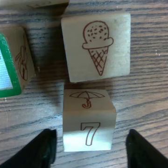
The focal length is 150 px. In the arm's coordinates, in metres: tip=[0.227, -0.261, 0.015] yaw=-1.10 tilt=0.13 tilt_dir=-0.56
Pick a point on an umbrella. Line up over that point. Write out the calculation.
Umbrella: pixel (88, 119)
Going straight down, the gripper lands at: (84, 138)
Gap right in the image ≈ 0.001 m
Gap up in the image ≈ 0.017 m
Image right, in the arm's axes = (cos(yaw), sin(yaw)) = (cos(-1.10), sin(-1.10)) = (0.454, -0.891)
Image up, in the arm's axes = (-sin(yaw), cos(yaw)) = (0.891, 0.454)
Move = gap right · image right + gap up · image up = 0.001 · (0.454, -0.891) + 0.017 · (0.891, 0.454) = (0.016, 0.007) m
Goal = tip + move = (0.227, -0.261) + (0.016, 0.007) = (0.243, -0.254) m
Distance to move = √(0.016² + 0.007²) = 0.017 m
Lined up before the move (within 0.02 m)? 0.017 < 0.02, so yes
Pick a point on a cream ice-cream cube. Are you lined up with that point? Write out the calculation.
Cream ice-cream cube: pixel (96, 46)
Going straight down, the gripper lands at: (84, 138)
Gap right in the image ≈ 0.004 m
Gap up in the image ≈ 0.057 m
Image right, in the arm's axes = (cos(yaw), sin(yaw)) = (cos(-1.10), sin(-1.10)) = (0.454, -0.891)
Image up, in the arm's axes = (-sin(yaw), cos(yaw)) = (0.891, 0.454)
Move = gap right · image right + gap up · image up = 0.004 · (0.454, -0.891) + 0.057 · (0.891, 0.454) = (0.053, 0.022) m
Goal = tip + move = (0.227, -0.261) + (0.053, 0.022) = (0.280, -0.239) m
Distance to move = √(0.053² + 0.022²) = 0.057 m
Lined up (within 0.02 m)? 0.057 ≥ 0.02, so no
